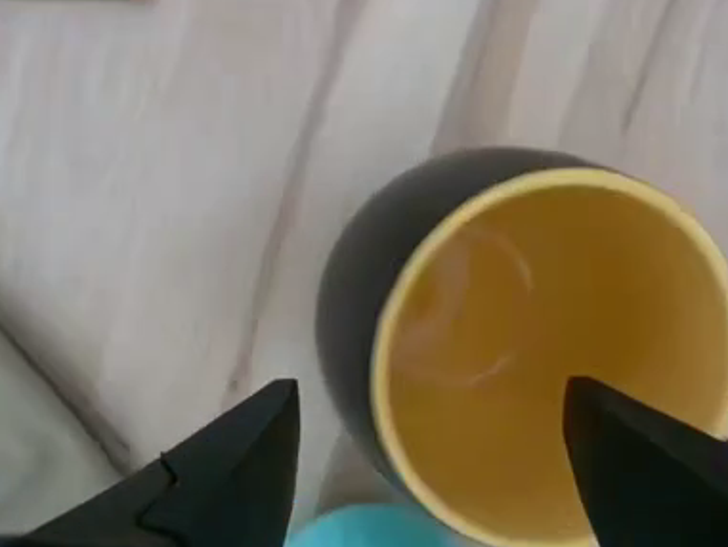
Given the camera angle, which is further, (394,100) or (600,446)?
(394,100)

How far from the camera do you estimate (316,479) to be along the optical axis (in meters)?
0.24

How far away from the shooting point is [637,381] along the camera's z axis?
0.16 m

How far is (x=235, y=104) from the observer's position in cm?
22.3

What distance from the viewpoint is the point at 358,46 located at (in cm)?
22.6

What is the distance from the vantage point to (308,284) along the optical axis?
0.765 ft

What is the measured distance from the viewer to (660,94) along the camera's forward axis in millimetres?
242

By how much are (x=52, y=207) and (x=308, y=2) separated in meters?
0.12

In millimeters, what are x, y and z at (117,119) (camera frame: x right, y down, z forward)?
(-86, -53, 219)

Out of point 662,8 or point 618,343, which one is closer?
point 618,343

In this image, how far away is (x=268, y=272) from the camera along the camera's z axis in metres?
0.23

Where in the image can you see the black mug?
[528,343]

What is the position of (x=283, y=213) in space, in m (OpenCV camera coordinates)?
(-0.029, -0.022, 0.229)

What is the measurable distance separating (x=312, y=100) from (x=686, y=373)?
0.15 metres

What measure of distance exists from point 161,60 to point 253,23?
0.112ft

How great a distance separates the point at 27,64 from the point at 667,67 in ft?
0.77

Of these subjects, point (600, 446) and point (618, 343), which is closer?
point (600, 446)

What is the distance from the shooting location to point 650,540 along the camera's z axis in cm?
7.7
